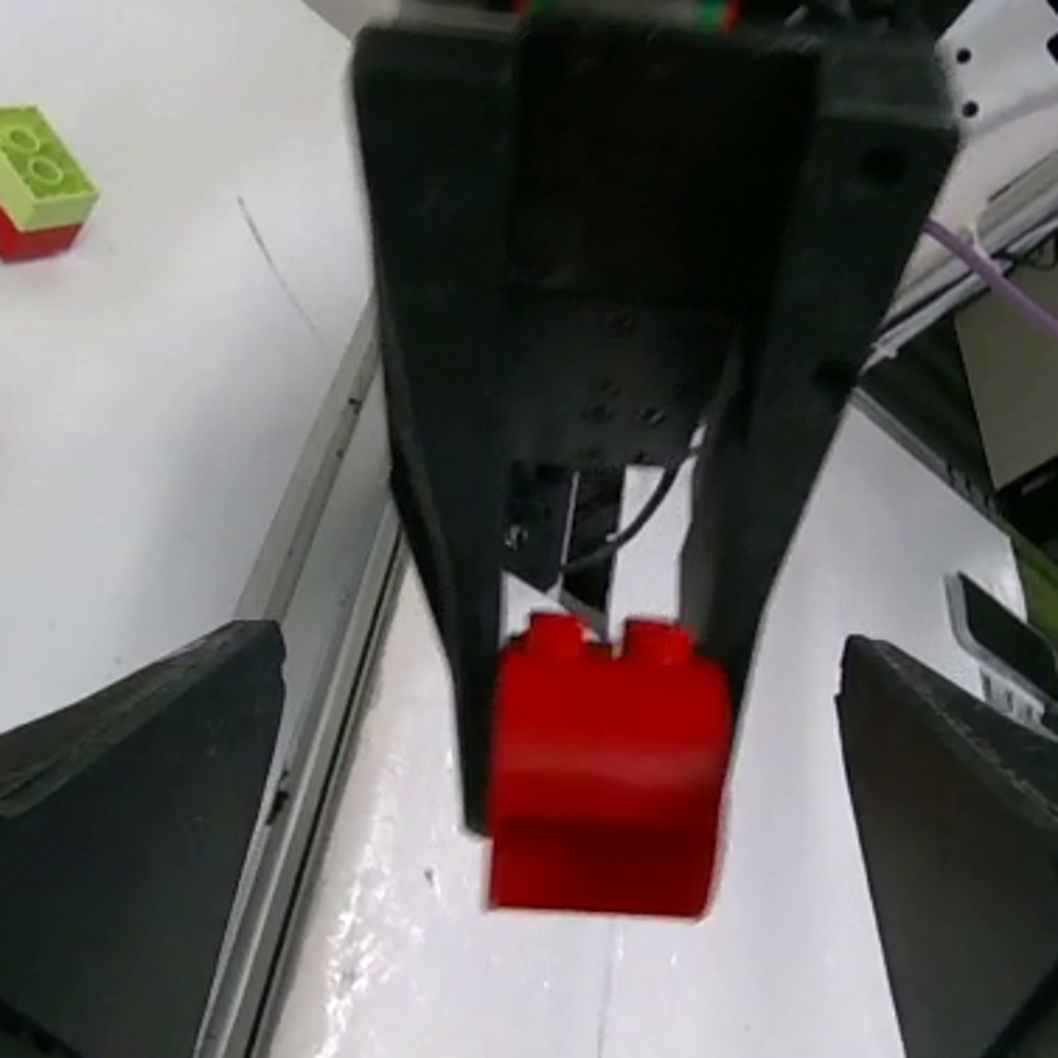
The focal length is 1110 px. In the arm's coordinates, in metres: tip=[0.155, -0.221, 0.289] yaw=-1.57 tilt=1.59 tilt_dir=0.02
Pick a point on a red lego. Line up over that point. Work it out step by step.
Red lego: pixel (607, 739)
Going straight down, the gripper lands at: (514, 683)
Offset right in the picture ≈ 0.012 m
Offset up in the picture ≈ -0.007 m
Picture right, in the arm's axes = (cos(yaw), sin(yaw)) = (cos(-1.57), sin(-1.57)) = (0.001, -1.000)
Picture up, in the arm's axes = (-sin(yaw), cos(yaw)) = (1.000, 0.001)
Move = offset right × picture right + offset up × picture up = 0.012 × (0.001, -1.000) + (-0.007) × (1.000, 0.001) = (-0.007, -0.012) m
Target = tip + move = (0.155, -0.221) + (-0.007, -0.012) = (0.148, -0.233) m
Length of the move = √((-0.007)² + (-0.012)²) = 0.014 m
Already lined up (within 0.02 m)? 0.014 < 0.02, so yes
